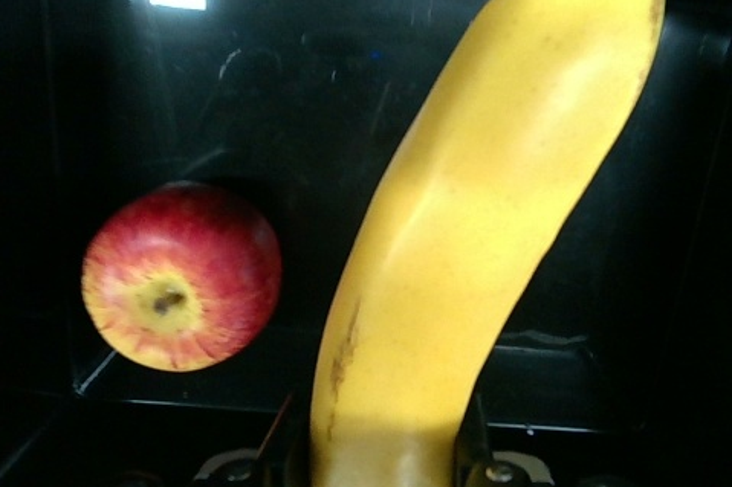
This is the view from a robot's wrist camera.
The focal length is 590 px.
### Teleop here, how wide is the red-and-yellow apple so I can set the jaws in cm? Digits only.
7.3

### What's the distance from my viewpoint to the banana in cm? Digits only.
11.6

